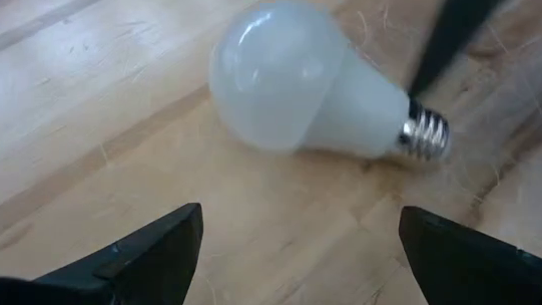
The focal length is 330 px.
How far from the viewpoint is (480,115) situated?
0.17 m

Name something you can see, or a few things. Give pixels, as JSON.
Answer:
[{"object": "lightbulb", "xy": [301, 79]}]

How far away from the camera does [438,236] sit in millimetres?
84

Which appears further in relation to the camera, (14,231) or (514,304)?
(14,231)

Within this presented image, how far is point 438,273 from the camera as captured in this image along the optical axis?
0.08m

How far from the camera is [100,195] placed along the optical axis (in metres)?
0.15

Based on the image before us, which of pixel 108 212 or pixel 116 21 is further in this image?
pixel 116 21

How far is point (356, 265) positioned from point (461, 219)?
1.98 inches

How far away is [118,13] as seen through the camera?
233 millimetres

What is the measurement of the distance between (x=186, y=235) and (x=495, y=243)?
0.08 m

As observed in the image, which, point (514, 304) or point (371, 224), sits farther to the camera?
point (371, 224)

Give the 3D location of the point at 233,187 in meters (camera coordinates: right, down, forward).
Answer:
(-0.017, 0.016, 0.148)

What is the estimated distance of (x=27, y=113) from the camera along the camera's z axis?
0.583 feet

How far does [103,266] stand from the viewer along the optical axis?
0.206 ft

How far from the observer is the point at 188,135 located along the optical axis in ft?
0.54

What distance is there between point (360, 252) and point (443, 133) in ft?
0.21

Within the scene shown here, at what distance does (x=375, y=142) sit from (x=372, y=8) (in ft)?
0.44

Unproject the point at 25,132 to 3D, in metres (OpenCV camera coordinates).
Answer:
(-0.132, -0.010, 0.169)
